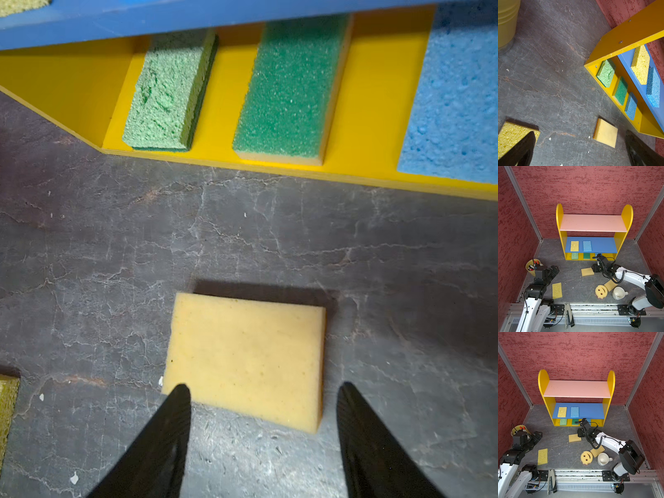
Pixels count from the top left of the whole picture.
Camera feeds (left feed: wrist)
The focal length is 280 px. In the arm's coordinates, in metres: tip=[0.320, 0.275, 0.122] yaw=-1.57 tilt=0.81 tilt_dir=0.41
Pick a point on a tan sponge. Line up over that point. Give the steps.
Tan sponge: at (249, 358)
Where the gripper would land: (311, 364)
Offset right in the picture ≈ -0.043 m
Offset up in the picture ≈ 0.002 m
Picture right, in the arm's axes = (cos(yaw), sin(yaw)) = (cos(-1.57), sin(-1.57)) = (0.001, -1.000)
Picture up, in the arm's axes = (-sin(yaw), cos(yaw)) = (1.000, 0.001)
Move = offset right · picture right + offset up · picture up = -0.043 · (0.001, -1.000) + 0.002 · (1.000, 0.001) = (0.002, 0.043) m
Goal = tip + move = (0.320, 0.275) + (0.002, 0.043) = (0.322, 0.318) m
Distance to move = √(0.002² + 0.043²) = 0.043 m
Lined up to begin with (within 0.02 m)? 0.043 ≥ 0.02, so no
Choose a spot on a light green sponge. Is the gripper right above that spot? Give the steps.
Light green sponge: at (168, 90)
Where the gripper would land: (311, 364)
Offset right in the picture ≈ -0.118 m
Offset up in the picture ≈ 0.218 m
Picture right, in the arm's axes = (cos(yaw), sin(yaw)) = (cos(-1.57), sin(-1.57)) = (0.001, -1.000)
Picture up, in the arm's axes = (-sin(yaw), cos(yaw)) = (1.000, 0.001)
Move = offset right · picture right + offset up · picture up = -0.118 · (0.001, -1.000) + 0.218 · (1.000, 0.001) = (0.218, 0.118) m
Goal = tip + move = (0.320, 0.275) + (0.218, 0.118) = (0.538, 0.393) m
Distance to move = √(0.218² + 0.118²) = 0.248 m
Lined up (within 0.02 m)? 0.248 ≥ 0.02, so no
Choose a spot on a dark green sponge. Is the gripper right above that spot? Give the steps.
Dark green sponge: at (290, 90)
Where the gripper would land: (311, 364)
Offset right in the picture ≈ -0.003 m
Offset up in the picture ≈ 0.179 m
Picture right, in the arm's axes = (cos(yaw), sin(yaw)) = (cos(-1.57), sin(-1.57)) = (0.001, -1.000)
Picture up, in the arm's axes = (-sin(yaw), cos(yaw)) = (1.000, 0.001)
Move = offset right · picture right + offset up · picture up = -0.003 · (0.001, -1.000) + 0.179 · (1.000, 0.001) = (0.179, 0.003) m
Goal = tip + move = (0.320, 0.275) + (0.179, 0.003) = (0.499, 0.278) m
Distance to move = √(0.179² + 0.003²) = 0.179 m
Lined up (within 0.02 m)? 0.179 ≥ 0.02, so no
